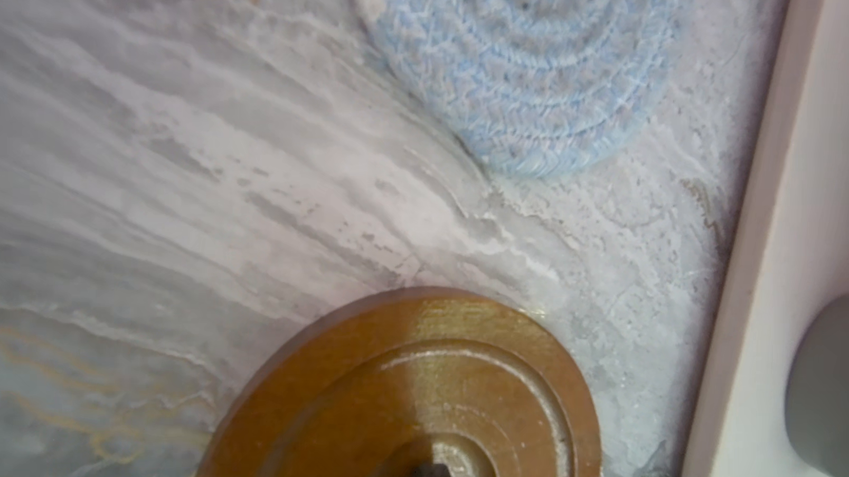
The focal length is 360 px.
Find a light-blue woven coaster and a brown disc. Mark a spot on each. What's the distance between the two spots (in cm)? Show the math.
Light-blue woven coaster: pixel (531, 55), depth ≈ 9.5 cm
Brown disc: pixel (426, 374), depth ≈ 8.5 cm
Offset across the image ≈ 8.2 cm
Depth offset = 9.5 - 8.5 = 1.0 cm
Straight-line distance = √(offset across the image² + depth offset²) = √(8.2² + 1.0²) = 8.3 cm
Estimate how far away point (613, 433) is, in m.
0.125
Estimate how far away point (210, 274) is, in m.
0.079
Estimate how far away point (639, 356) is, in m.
0.125
